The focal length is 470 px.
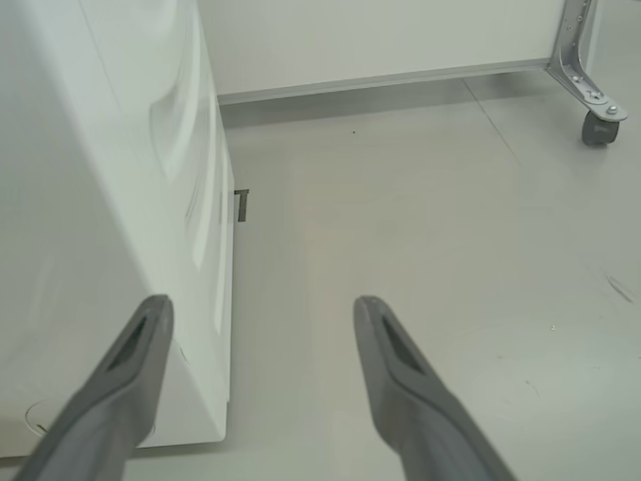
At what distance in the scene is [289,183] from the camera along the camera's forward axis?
734mm

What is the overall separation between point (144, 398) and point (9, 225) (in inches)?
7.15

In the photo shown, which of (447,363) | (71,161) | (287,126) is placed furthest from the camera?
(287,126)

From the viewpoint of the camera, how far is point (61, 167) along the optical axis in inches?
7.54

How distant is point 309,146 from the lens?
0.810 m

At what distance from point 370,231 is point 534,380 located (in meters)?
0.263

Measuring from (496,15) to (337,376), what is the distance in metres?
0.615

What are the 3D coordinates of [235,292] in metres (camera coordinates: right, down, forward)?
(-0.105, 0.064, 0.569)

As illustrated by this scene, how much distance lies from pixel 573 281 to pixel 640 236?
0.406ft

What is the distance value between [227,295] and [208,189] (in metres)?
0.126

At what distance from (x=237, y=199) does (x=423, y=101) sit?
16.21 inches

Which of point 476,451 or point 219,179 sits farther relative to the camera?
point 219,179

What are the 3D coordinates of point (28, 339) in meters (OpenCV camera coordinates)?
(-0.183, 0.062, 0.266)

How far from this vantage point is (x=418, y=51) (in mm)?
797

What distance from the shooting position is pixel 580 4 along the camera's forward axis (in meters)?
0.777

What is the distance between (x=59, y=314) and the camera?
0.256 metres

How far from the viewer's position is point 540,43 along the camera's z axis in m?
0.818

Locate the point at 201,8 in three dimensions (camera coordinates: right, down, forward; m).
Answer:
(-0.178, -0.347, 0.692)

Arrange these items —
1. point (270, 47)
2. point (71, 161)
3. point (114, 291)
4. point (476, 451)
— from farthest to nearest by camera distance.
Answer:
1. point (270, 47)
2. point (114, 291)
3. point (71, 161)
4. point (476, 451)

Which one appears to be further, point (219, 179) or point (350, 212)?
point (350, 212)

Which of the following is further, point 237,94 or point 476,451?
point 237,94

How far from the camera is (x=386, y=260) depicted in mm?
610

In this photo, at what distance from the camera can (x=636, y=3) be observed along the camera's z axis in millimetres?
1195
